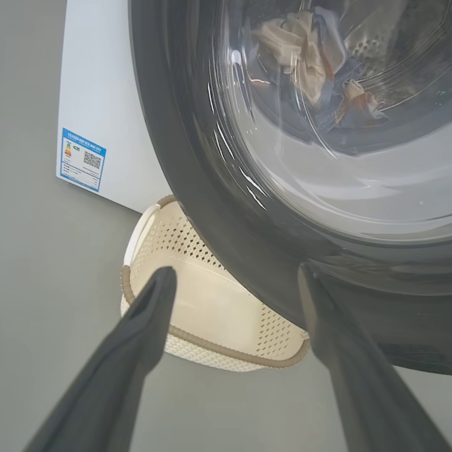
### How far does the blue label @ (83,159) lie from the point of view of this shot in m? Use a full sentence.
From where the picture was taken, the blue label @ (83,159) is about 0.478 metres away.

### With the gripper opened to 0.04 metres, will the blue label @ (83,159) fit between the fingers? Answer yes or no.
No

